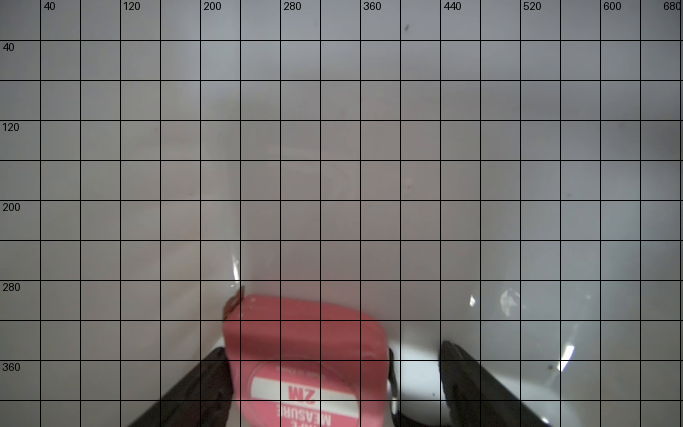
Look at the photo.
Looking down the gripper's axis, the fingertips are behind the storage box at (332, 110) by 0.7 inches.
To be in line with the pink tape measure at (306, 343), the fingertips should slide 0.4 inches left.
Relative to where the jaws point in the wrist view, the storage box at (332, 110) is 3.3 inches up.
